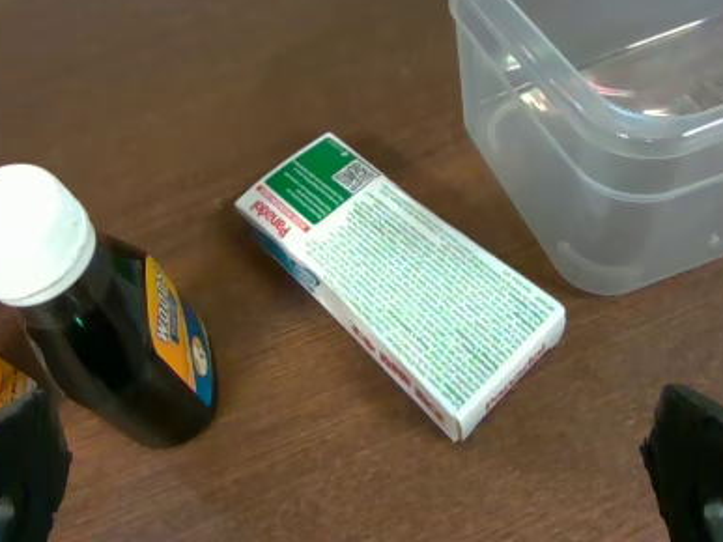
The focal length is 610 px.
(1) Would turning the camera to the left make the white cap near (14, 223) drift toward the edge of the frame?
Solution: No.
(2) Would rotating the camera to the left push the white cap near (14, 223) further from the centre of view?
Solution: No.
